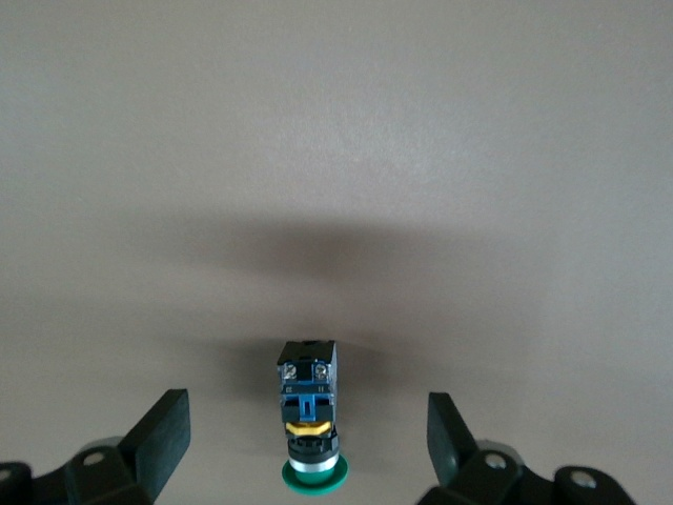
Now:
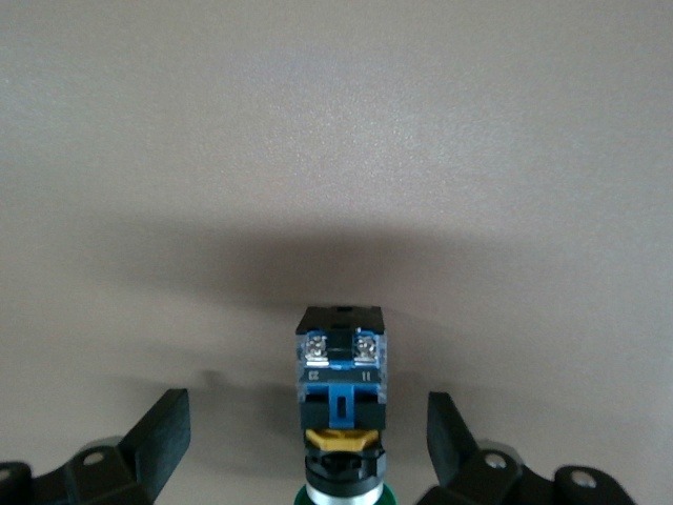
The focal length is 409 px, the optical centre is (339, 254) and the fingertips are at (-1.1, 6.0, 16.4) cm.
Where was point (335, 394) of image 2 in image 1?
[303, 400]
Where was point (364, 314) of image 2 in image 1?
[321, 347]
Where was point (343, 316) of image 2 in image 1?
[308, 349]
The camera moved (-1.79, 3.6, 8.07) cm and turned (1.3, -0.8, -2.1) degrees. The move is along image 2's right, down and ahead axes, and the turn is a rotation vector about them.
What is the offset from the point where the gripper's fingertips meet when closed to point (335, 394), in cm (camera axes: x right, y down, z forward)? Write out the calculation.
Same point in image 1: (303, 400)
Lens distortion: small
Corrected for the turn = (303, 400) rotated by (-1.3, 0.8, 2.1) degrees = (303, 409)
Parallax in x = 303 - 335 = -32 px
Pixels from centre = 303 - 339 = -36 px
Depth = (focal length * move right - pixels from centre * move ahead) / parallax = (409 * (-1.79) - (-36) * 8.07) / (-32) = (-732.11 - (-290.52)) / (-32) = -441.59 / (-32) = 13.8 cm
Right of the camera = (x - centre x) * depth / focal length = (335 - 339) * 13.8 / 409 = -0.1 cm
Down from the camera = (y - centre y) * depth / focal length = (394 - 254) * 13.8 / 409 = 4.7 cm
From the fingertips = (right, down, depth) - fingertips = (-0.1, 4.7, 13.8) - (-1.1, 6.0, 16.4) = (1.0, -1.3, -2.6) cm
Between the fingers? maybe
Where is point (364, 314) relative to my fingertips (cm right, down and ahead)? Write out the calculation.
Same point in image 1: (321, 347)
Lens distortion: small
Corrected for the turn = (321, 347) rotated by (-1.3, 0.8, 2.1) degrees = (323, 356)
Parallax in y = 356 - 314 = 42 px
Pixels from centre = 356 - 254 = 102 px
Depth = (focal length * move down - pixels from centre * move ahead) / parallax = (409 * 3.6 - 102 * 8.07) / 42 = (1472.4 - 823.14) / 42 = 649.26 / 42 = 15.5 cm
Right of the camera = (x - centre x) * depth / focal length = (364 - 339) * 15.5 / 409 = 0.9 cm
Down from the camera = (y - centre y) * depth / focal length = (314 - 254) * 15.5 / 409 = 2.3 cm
From the fingertips = (right, down, depth) - fingertips = (0.9, 2.3, 15.5) - (-1.1, 6.0, 16.4) = (2.0, -3.7, -0.9) cm
Between the fingers? no
